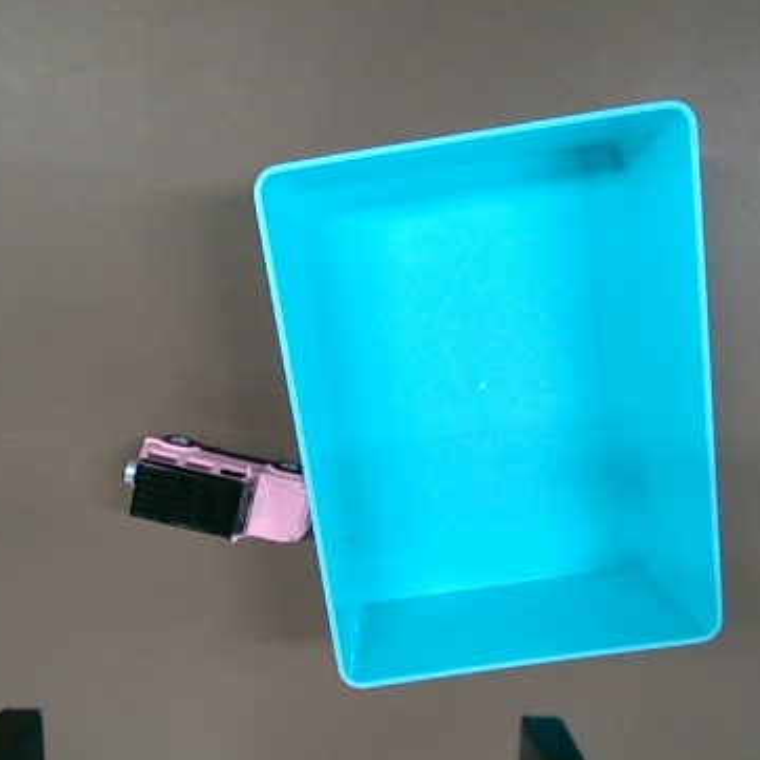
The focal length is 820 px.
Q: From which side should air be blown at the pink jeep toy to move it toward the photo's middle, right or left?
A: Left
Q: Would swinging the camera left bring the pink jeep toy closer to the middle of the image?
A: Yes
